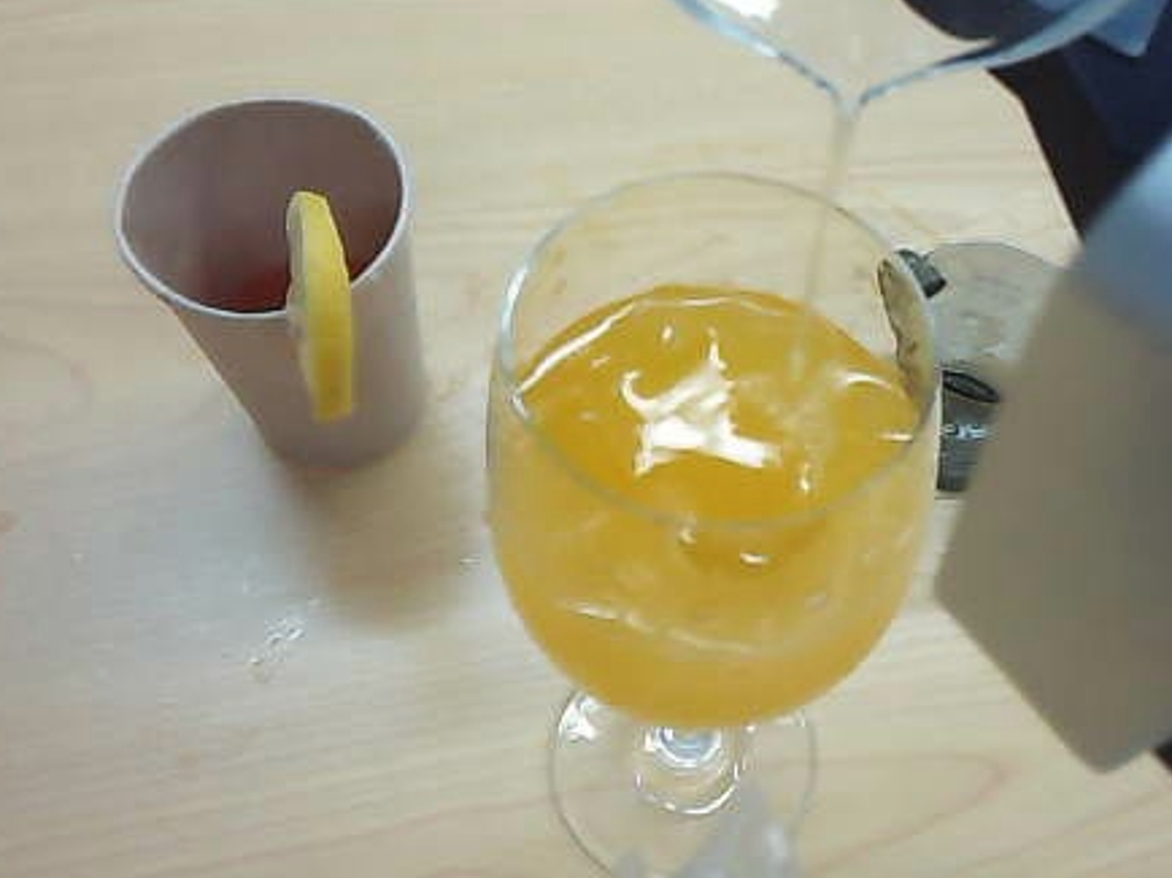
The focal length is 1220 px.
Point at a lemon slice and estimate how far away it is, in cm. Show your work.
Position in the image: (322, 295)
Endpoints: (314, 192), (327, 421)
Apparent size = sqrt((327 - 314)^2 + (421 - 192)^2) = 229 px
Actual size: about 5.3 cm
Depth = focal length * actual size / apparent size = 1220 * 5.3 / 229 = 28.2 cm
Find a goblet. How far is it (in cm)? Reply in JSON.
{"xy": [708, 476], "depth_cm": 18.7}
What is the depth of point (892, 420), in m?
0.199
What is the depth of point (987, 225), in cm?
45.7
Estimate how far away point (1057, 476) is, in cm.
8.9
